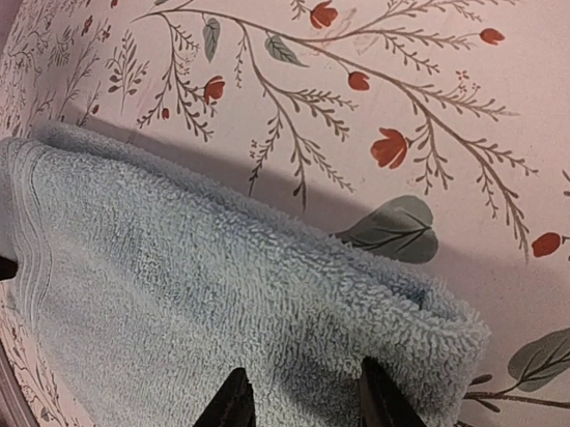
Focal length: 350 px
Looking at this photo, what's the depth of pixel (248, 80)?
12.7cm
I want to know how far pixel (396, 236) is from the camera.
9.7cm
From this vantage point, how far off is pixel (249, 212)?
11.7cm
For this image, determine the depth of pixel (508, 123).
8.0cm
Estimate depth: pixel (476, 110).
8.5cm
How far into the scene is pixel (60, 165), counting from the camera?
15.3cm
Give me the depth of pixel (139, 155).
15.0cm
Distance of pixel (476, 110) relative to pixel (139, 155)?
13.6cm
